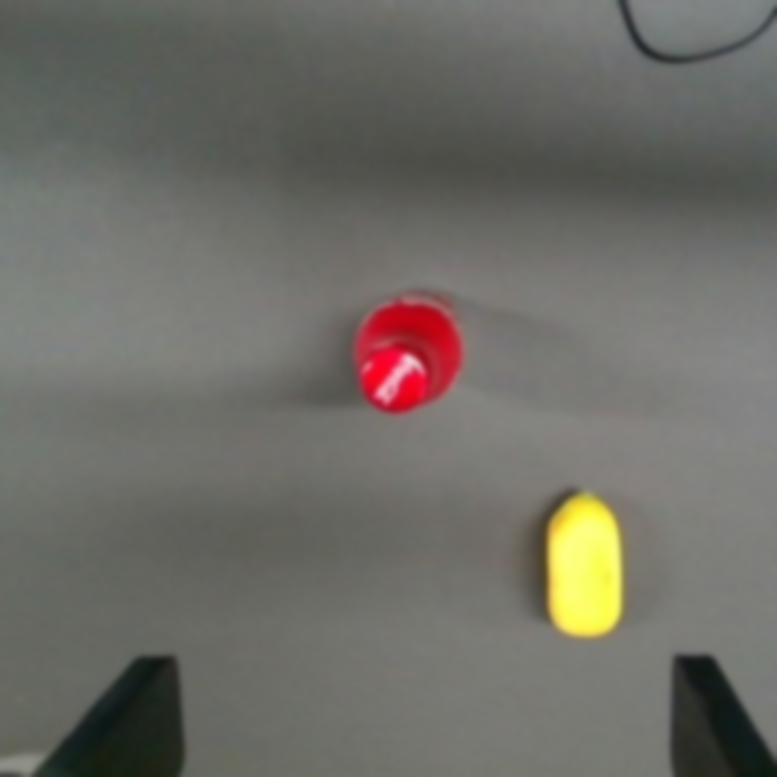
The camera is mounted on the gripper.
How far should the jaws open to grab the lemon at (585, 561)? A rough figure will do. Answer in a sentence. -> Side to side, the width of the lemon at (585, 561) is about 44mm.
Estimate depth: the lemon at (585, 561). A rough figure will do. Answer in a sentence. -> The z-distance from the camera to the lemon at (585, 561) is 481mm.
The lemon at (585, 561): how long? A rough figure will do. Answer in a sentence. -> The object referred to as the lemon at (585, 561) is roughly 86mm long.
